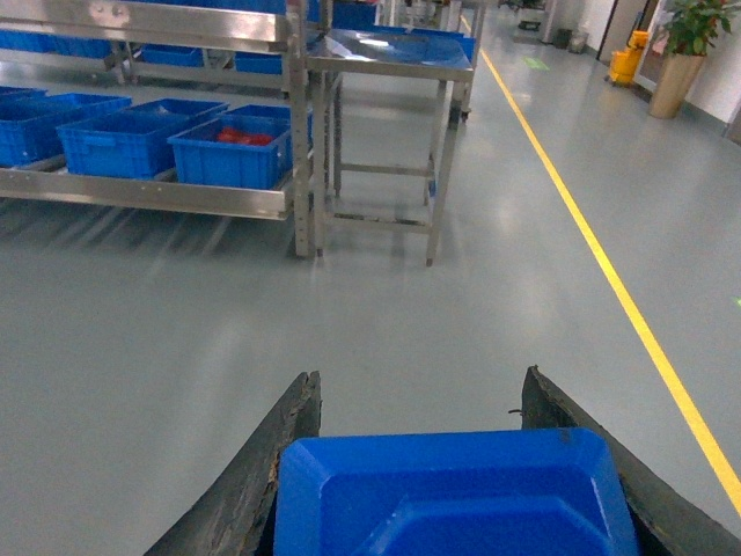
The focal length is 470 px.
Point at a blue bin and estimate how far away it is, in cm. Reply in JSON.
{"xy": [511, 492], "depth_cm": 6.1}
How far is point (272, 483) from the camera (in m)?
0.065
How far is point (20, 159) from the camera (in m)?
1.702
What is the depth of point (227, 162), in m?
1.594
